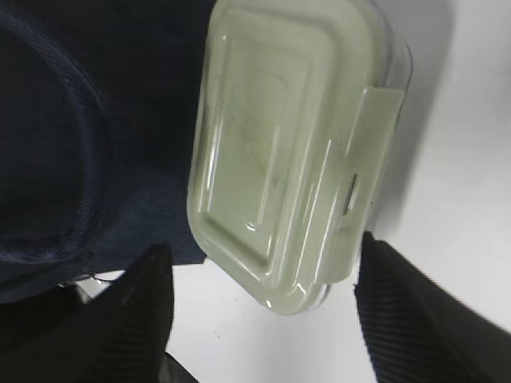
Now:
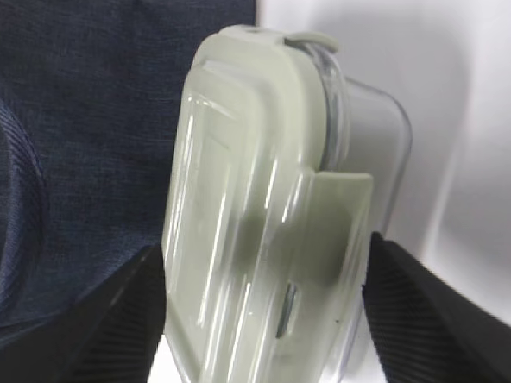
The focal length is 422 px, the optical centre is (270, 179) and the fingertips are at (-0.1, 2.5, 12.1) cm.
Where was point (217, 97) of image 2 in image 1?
[266, 36]
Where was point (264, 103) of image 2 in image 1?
[331, 38]
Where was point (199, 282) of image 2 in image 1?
[254, 194]
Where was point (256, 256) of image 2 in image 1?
[323, 159]
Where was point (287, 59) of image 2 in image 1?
[348, 2]
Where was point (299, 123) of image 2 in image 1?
[366, 52]
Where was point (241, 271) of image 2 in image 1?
[310, 173]
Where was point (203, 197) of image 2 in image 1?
[250, 124]
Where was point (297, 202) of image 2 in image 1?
[362, 111]
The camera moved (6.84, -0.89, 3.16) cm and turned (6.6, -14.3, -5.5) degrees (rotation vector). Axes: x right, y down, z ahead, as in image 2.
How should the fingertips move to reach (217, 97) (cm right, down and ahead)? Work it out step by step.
In image 1: (266, 36)
Lens distortion: small
With the camera's turn undone = (266, 36) rotated by (-6.6, 14.3, 5.5) degrees = (383, 90)
Parallax in x = 383 - 217 = 166 px
Pixels from centre = 383 - 270 = 113 px
Depth = (focal length × move right - pixels from centre × move ahead) / parallax = (422 × 6.84 - 113 × 3.16) / 166 = (2886.48 - 357.08) / 166 = 2529.4 / 166 = 15.2 cm
Right of the camera = (x - centre x) × depth / focal length = (217 - 270) × 15.2 / 422 = -1.9 cm
Down from the camera = (y - centre y) × depth / focal length = (97 - 179) × 15.2 / 422 = -3.0 cm
From the fingertips = (right, down, depth) - fingertips = (-1.9, -3.0, 15.2) - (-0.1, 2.5, 12.1) = (-1.8, -5.5, 3.1) cm
Would closing now pinch that exact spot? no
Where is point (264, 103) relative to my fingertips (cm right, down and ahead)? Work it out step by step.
In image 1: (331, 38)
Lens distortion: small
With the camera's turn undone = (331, 38) rotated by (-6.6, 14.3, 5.5) degrees = (453, 94)
Parallax in x = 453 - 264 = 189 px
Pixels from centre = 453 - 270 = 183 px
Depth = (focal length × move right - pixels from centre × move ahead) / parallax = (422 × 6.84 - 183 × 3.16) / 189 = (2886.48 - 578.28) / 189 = 2308.2 / 189 = 12.2 cm
Right of the camera = (x - centre x) × depth / focal length = (264 - 270) × 12.2 / 422 = -0.2 cm
Down from the camera = (y - centre y) × depth / focal length = (103 - 179) × 12.2 / 422 = -2.2 cm
From the fingertips = (right, down, depth) - fingertips = (-0.2, -2.2, 12.2) - (-0.1, 2.5, 12.1) = (-0.1, -4.7, 0.1) cm
Would closing now pinch that exact spot? no
